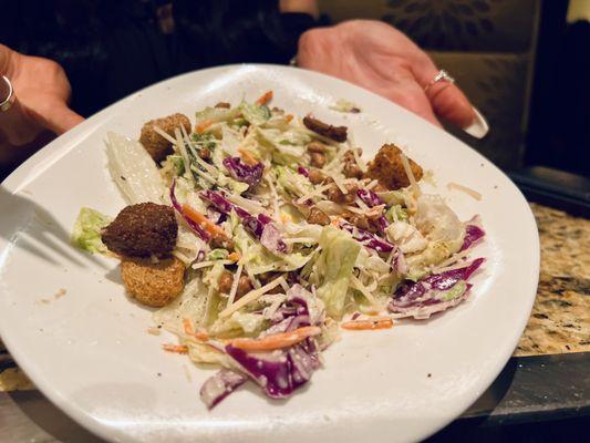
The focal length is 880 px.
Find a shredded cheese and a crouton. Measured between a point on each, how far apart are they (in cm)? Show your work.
Shredded cheese: at (250, 297), depth ≈ 46.9 cm
Crouton: at (142, 230), depth ≈ 47.8 cm
Offset in the image plane ≈ 6.9 cm
Depth offset = 47.8 − 46.9 = 0.9 cm
Total distance = √(offset in the image plane² + depth offset²) = √(6.9² + 0.9²) = 7.0 cm
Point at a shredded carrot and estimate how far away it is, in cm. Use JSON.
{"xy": [277, 339], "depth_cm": 43.8}
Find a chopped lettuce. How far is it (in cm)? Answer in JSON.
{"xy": [335, 268], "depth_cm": 48.5}
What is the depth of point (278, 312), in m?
0.465
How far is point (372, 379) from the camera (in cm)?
42.3
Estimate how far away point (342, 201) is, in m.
0.548
